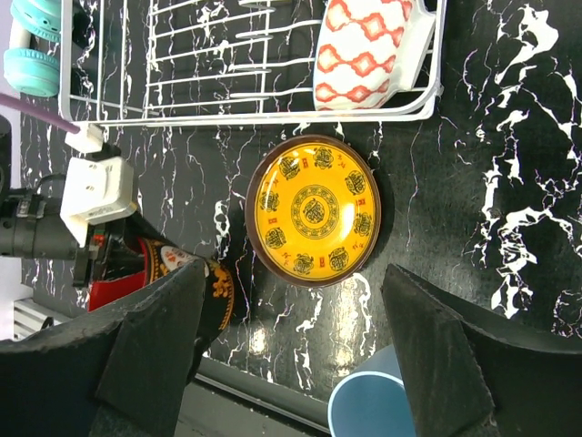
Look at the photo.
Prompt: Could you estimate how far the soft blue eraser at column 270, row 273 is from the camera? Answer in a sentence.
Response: I can't spot any soft blue eraser.

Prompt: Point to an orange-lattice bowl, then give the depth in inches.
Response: column 364, row 45, 8.2 inches

